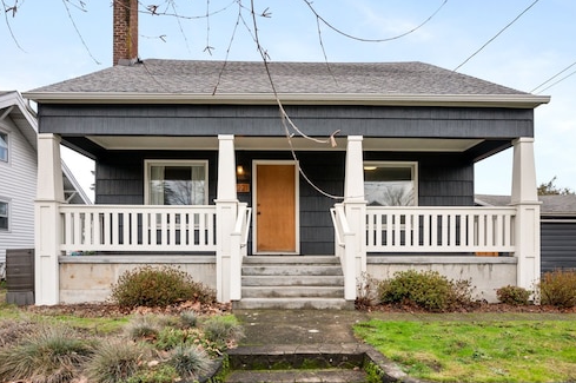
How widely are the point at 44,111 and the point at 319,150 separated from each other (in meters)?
5.32

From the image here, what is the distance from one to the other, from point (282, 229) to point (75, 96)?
4971mm

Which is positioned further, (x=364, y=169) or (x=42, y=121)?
(x=364, y=169)

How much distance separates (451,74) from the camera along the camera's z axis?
35.4ft

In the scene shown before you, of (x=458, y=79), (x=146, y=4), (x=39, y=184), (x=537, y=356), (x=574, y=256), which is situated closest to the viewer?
(x=146, y=4)

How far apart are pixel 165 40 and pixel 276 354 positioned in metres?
3.08

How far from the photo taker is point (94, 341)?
171 inches

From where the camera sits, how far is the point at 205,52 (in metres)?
2.96

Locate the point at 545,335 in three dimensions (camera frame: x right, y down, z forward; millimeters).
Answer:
(2957, 1644, 5395)

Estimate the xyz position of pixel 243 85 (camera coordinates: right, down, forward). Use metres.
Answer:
(-0.84, -2.01, 8.96)

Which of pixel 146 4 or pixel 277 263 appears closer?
pixel 146 4

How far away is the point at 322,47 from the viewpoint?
2691 mm

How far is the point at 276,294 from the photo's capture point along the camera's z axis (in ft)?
25.5

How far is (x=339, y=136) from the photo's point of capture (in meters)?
8.68

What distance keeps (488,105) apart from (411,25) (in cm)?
585

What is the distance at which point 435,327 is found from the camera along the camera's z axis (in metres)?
5.99

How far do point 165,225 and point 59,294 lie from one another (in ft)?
6.78

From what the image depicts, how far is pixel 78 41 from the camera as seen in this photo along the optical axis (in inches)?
119

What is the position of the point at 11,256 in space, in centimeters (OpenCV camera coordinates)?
(-469, 109, 833)

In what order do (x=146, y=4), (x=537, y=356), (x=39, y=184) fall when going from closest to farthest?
(x=146, y=4)
(x=537, y=356)
(x=39, y=184)

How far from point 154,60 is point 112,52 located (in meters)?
1.35

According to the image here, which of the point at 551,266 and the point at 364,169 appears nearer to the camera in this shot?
the point at 364,169

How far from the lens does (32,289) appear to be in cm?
832
